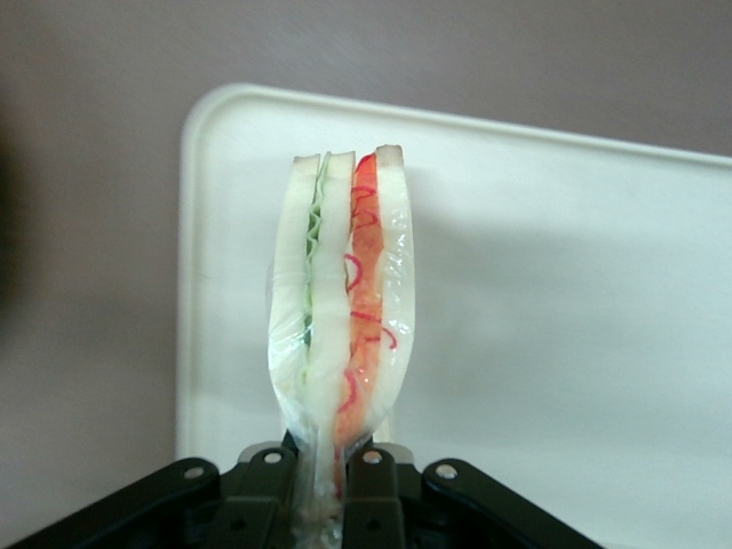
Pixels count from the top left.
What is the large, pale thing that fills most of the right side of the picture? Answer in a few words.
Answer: A white tray
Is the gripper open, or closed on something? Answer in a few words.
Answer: Closed on something
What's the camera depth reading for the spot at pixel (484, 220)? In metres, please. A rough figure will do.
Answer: The scene depth at the spot at pixel (484, 220) is 0.24 m.
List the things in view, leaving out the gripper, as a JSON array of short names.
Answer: ["wrapped sandwich", "white tray", "grey-brown surface"]
